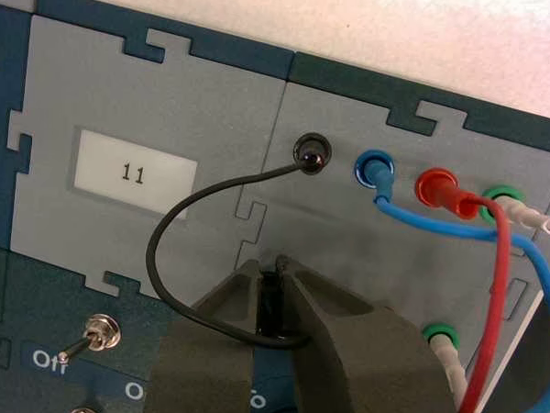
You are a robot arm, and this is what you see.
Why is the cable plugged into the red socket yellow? It isn't yellow; that cable is red.
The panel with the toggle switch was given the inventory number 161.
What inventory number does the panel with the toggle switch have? 161
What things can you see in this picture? A panel, coloured sockets, plugs, cables, a toggle switch, a number label and gripper jaws
Camera-to-black-ringed socket at (324, 149) range? Answer in cm. Digits only. 14.2
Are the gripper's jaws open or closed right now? Nearly closed, with a narrow gap
